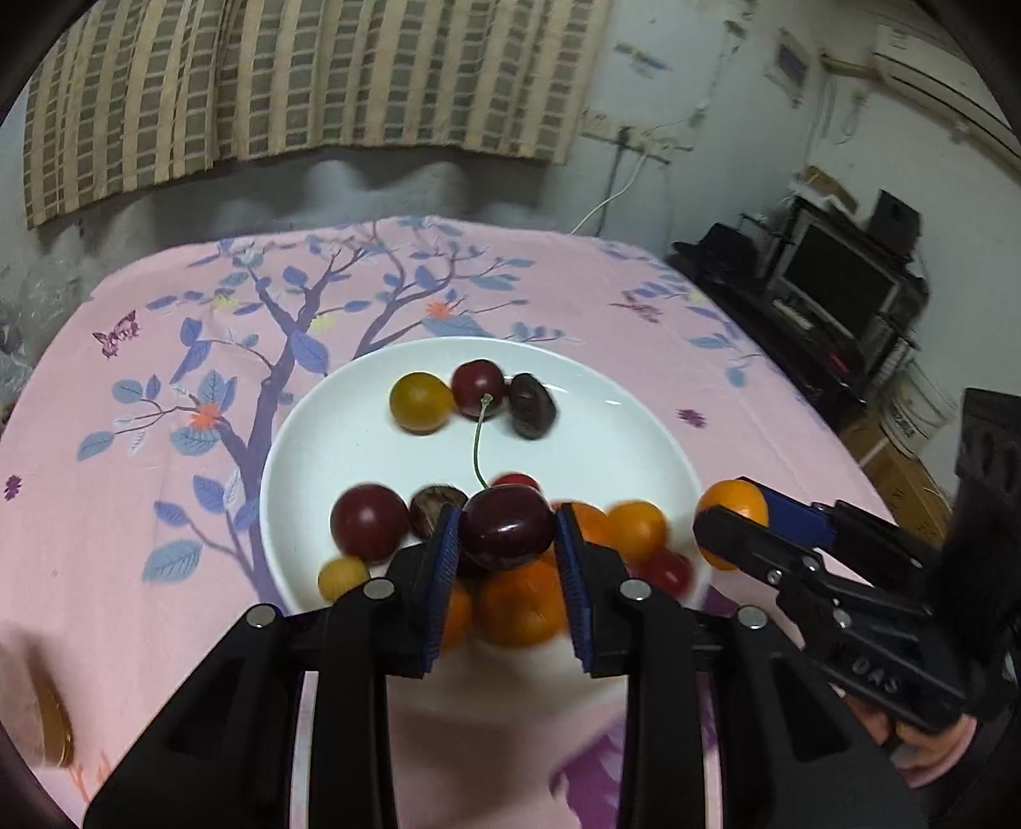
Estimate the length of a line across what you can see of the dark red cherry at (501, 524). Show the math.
Actual size ≈ 2.8 cm
Edges: (493, 486), (511, 569)
Size in pixels = sqrt((511 - 493)^2 + (569 - 486)^2) = 85 px
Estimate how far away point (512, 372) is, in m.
0.298
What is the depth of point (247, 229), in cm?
71.3
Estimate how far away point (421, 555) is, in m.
0.095
